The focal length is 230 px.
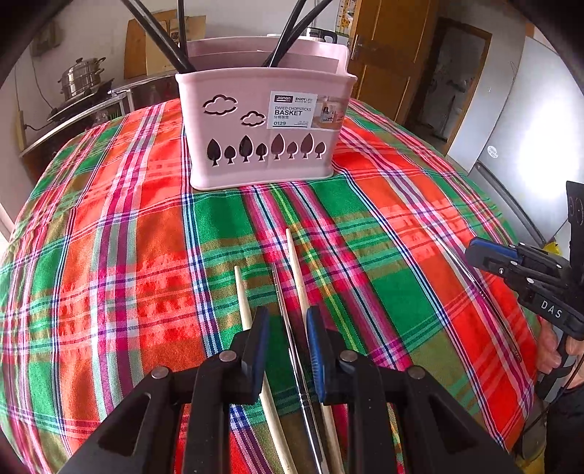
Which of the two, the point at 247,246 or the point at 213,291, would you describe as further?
the point at 247,246

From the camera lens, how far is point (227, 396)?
0.207 feet

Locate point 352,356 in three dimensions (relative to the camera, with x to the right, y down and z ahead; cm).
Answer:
(2.4, 3.9, 7.7)

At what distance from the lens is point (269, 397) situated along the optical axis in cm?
10.1

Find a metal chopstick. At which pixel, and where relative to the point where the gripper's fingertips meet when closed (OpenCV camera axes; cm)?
(289,333), offset (0.1, 1.2, -0.4)

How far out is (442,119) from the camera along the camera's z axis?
257.0 centimetres

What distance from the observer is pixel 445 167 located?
0.968 feet

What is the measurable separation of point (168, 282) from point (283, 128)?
0.491 feet

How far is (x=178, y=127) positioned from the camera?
0.896 ft

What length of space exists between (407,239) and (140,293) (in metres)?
0.219

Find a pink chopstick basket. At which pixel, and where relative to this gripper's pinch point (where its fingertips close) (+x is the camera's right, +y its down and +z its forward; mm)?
(261,123), offset (-23, -142, 29)

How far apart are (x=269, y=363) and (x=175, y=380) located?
0.196 ft

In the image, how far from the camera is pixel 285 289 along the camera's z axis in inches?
5.65

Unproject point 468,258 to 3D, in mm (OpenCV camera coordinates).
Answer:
(154, 3, 147)

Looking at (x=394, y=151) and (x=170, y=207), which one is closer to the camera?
(x=170, y=207)

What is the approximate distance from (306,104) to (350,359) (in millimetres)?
180

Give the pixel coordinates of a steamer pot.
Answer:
[82,78]

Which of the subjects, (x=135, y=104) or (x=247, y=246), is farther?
(x=135, y=104)

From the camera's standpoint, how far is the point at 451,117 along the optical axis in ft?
7.982

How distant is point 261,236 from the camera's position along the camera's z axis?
16.6 cm
